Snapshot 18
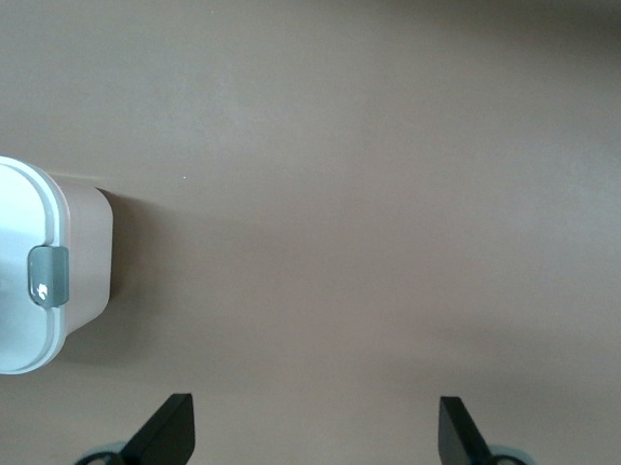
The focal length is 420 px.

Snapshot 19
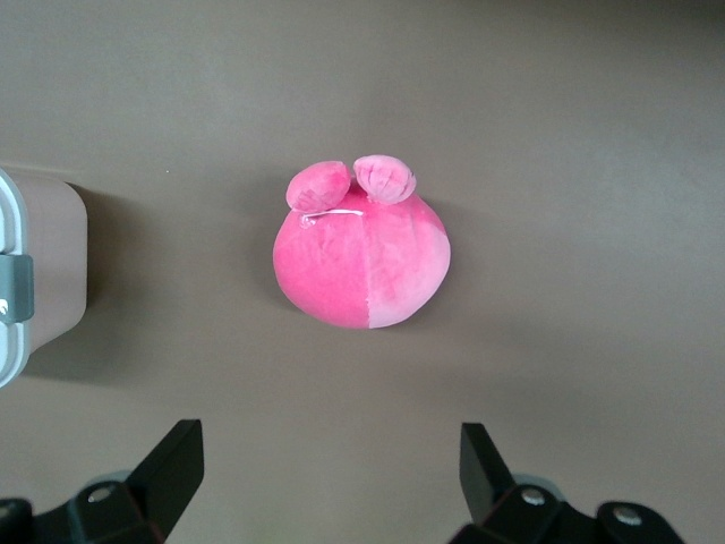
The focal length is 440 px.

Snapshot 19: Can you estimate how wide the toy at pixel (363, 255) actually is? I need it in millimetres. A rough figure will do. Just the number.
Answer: 179
